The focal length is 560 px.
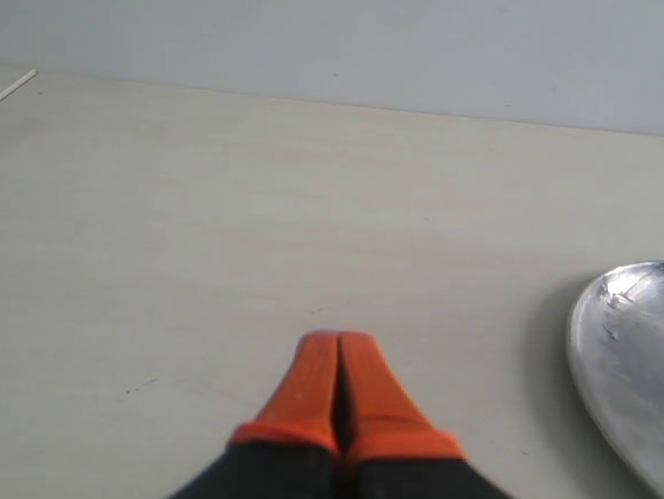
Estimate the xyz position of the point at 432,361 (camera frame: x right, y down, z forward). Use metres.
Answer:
(0.062, 0.069, 0.352)

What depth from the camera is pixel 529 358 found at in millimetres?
360

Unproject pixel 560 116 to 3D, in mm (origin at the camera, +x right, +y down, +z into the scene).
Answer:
(267, -156, 655)

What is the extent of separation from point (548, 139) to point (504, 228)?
0.206m

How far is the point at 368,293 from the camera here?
0.398 metres

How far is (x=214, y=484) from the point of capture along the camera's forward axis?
0.218 feet

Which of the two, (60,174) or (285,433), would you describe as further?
(60,174)

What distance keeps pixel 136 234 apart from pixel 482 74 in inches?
16.42

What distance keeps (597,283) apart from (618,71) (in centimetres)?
33.7

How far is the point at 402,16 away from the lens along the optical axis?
1.933 feet

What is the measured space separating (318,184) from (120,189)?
6.68 inches

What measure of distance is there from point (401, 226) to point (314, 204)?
0.254ft

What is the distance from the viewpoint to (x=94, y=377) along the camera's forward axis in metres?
0.324

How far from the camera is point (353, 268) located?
1.372ft

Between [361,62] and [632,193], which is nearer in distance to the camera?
[632,193]

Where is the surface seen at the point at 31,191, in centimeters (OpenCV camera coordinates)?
(-24.6, -4.8, 46.6)

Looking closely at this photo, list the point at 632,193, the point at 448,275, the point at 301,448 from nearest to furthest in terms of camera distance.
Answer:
the point at 301,448
the point at 448,275
the point at 632,193

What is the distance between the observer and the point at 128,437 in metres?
0.296

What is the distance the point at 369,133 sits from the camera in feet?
1.981

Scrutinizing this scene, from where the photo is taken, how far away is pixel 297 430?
0.263 ft

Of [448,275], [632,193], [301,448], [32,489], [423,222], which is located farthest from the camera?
[632,193]

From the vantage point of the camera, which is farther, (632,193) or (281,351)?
(632,193)

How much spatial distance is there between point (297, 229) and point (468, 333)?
158 mm
